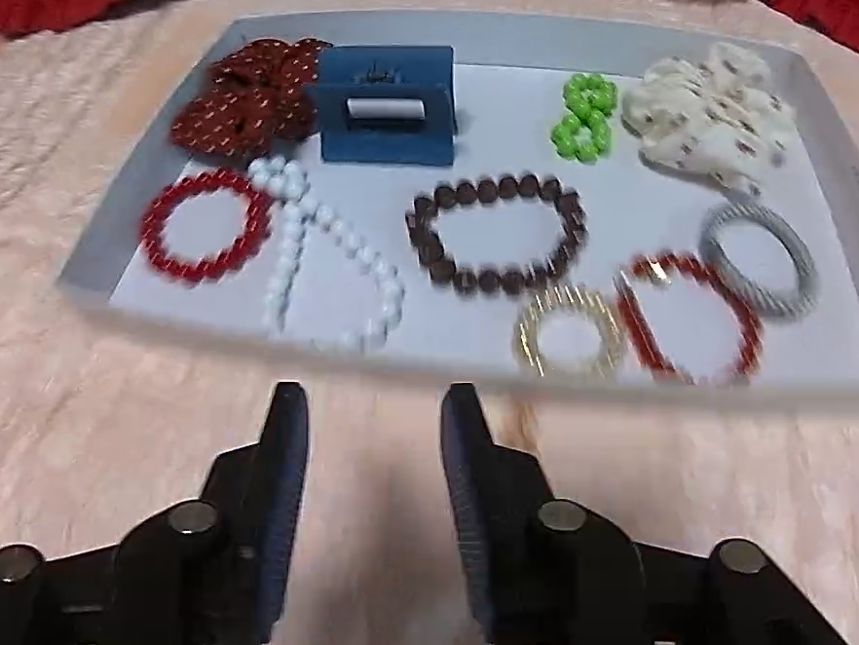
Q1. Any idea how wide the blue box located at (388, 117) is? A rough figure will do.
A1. 6 centimetres.

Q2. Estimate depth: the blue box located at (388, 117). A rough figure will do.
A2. 28 centimetres.

